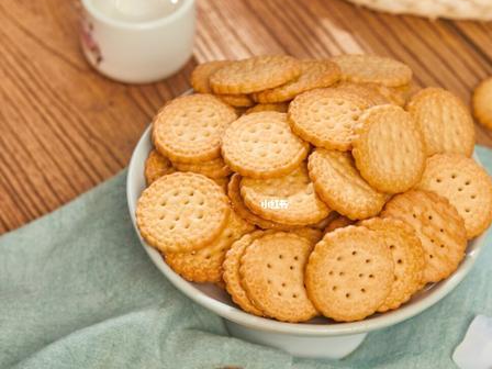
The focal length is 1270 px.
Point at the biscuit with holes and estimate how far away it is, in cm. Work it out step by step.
Position in the image: (349, 274)
Edge pixels: (332, 317), (367, 228)
Size in the image = sqrt((367 - 332)**2 + (317 - 228)**2) = 96 px
Actual size ~ 4.3 cm
Distance = focal length * actual size / size in the image = 1270 * 4.3 / 96 = 56.9 cm
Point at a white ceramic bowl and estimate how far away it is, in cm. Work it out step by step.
Position in the image: (281, 331)
Edge pixels: (143, 245), (433, 304)
Size in the image = sqrt((433 - 143)**2 + (304 - 245)**2) = 296 px
Actual size ~ 13.8 cm
Distance = focal length * actual size / size in the image = 1270 * 13.8 / 296 = 59.2 cm
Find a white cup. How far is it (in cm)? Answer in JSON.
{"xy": [137, 14], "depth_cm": 74.6}
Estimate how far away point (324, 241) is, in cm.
58.1
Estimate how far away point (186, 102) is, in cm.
63.8
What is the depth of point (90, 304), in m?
0.653
